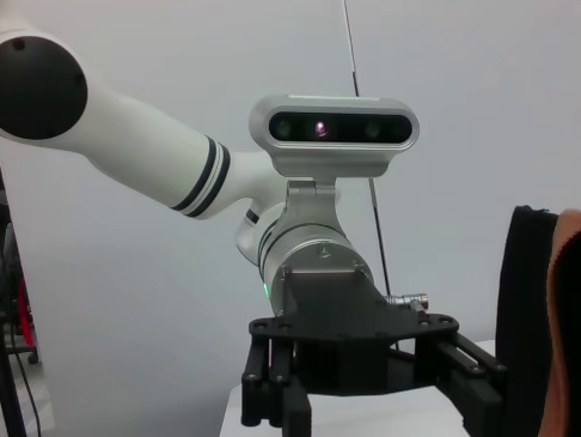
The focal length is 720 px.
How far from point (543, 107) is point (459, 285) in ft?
0.722

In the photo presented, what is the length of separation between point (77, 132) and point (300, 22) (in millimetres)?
390

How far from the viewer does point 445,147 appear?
807 mm

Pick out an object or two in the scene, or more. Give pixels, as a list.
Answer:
- cable (26,382)

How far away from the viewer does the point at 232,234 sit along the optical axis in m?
0.827

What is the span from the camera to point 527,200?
2.670ft

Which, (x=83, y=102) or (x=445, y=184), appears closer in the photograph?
(x=83, y=102)

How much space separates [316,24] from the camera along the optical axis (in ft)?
2.597

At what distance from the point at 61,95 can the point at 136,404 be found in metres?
0.507

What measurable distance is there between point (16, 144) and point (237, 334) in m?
0.327

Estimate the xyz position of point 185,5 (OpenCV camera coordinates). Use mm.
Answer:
(-113, -231, 792)

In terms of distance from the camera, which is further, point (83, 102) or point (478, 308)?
point (478, 308)

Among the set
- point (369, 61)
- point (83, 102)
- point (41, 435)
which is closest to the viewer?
point (83, 102)

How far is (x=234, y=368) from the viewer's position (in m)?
0.850

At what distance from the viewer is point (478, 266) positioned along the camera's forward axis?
2.710 feet

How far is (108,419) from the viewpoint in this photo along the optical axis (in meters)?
0.862

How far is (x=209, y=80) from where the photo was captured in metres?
0.803

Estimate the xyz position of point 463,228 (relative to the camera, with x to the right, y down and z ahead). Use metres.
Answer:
(0.197, 0.011, 0.820)
